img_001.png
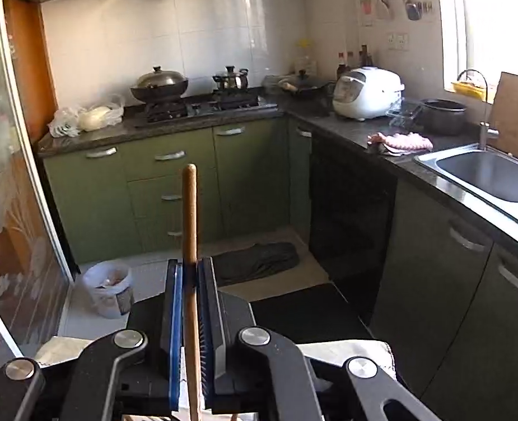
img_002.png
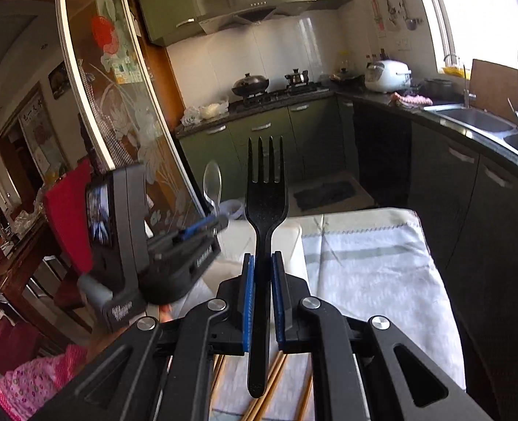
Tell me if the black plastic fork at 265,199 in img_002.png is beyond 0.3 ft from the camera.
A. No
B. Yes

B. Yes

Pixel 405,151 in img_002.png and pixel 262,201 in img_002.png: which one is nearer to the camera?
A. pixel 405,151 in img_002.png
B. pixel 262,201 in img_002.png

B. pixel 262,201 in img_002.png

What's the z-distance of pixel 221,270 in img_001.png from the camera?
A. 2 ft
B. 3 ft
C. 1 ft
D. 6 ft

D. 6 ft

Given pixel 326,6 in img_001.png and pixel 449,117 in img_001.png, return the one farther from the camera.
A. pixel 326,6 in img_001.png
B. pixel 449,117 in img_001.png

A. pixel 326,6 in img_001.png

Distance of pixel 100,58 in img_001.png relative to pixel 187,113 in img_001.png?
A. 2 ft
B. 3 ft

A. 2 ft

